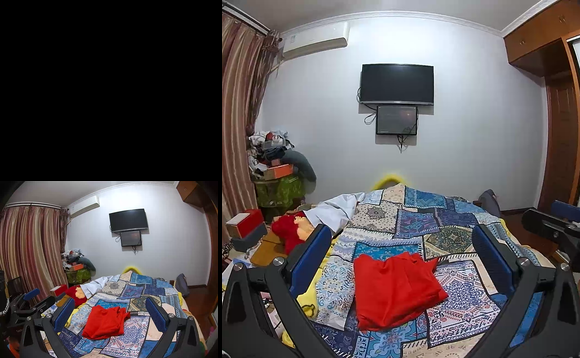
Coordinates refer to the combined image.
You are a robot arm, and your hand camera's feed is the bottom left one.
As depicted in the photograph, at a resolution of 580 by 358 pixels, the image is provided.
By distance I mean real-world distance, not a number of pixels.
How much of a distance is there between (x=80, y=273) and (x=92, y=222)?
4.024 feet

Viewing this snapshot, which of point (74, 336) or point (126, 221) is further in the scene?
point (126, 221)

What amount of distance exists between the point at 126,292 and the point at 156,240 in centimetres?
125.5

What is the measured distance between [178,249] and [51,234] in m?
2.86

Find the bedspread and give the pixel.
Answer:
[143, 287]

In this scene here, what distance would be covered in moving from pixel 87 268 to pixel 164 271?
5.758 ft

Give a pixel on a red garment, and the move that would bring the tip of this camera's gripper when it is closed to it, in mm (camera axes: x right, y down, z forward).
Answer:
(106, 322), offset (-21, 258, 300)

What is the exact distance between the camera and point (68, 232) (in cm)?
203.4

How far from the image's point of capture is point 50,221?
4.558 ft

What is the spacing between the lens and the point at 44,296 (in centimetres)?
130.8

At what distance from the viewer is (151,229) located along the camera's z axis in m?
1.34

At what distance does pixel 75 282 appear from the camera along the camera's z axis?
1.79 m

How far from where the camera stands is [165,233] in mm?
1251

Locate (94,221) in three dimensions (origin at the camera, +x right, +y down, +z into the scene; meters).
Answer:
(-0.363, -1.196, 1.686)

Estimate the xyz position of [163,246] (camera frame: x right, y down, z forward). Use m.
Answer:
(1.051, -0.520, 1.355)

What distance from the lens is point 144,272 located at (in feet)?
5.45

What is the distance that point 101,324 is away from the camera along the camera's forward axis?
43.3 centimetres

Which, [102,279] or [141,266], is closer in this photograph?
[102,279]
